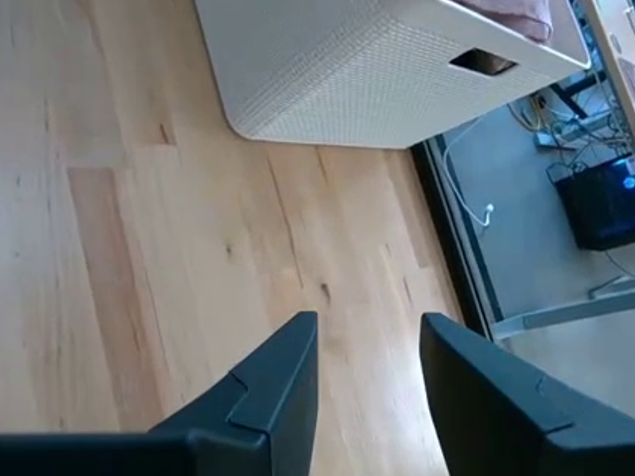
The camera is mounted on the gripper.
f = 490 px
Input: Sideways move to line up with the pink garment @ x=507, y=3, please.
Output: right: 0.127 m
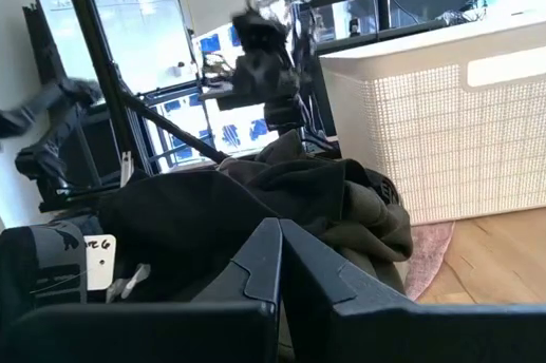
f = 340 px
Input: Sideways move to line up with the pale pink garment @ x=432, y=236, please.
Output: right: 0.213 m
